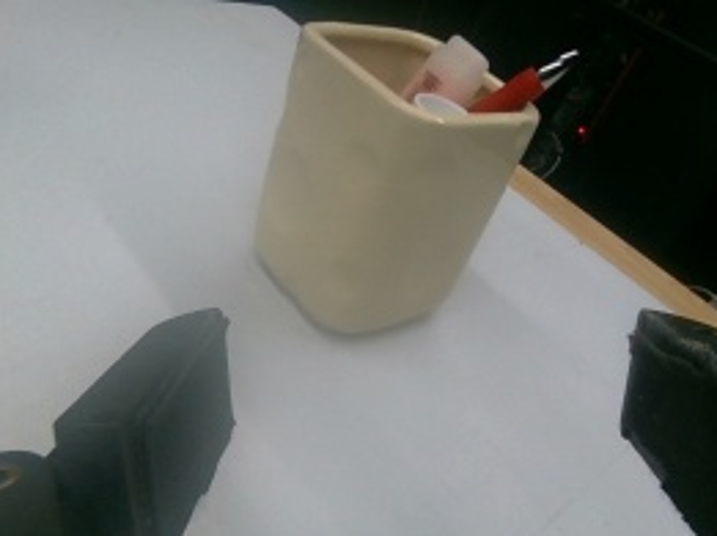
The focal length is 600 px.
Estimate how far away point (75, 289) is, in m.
0.236
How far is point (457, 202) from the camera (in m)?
0.232
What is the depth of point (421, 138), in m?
0.200
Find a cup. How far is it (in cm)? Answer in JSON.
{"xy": [383, 180], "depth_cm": 21.1}
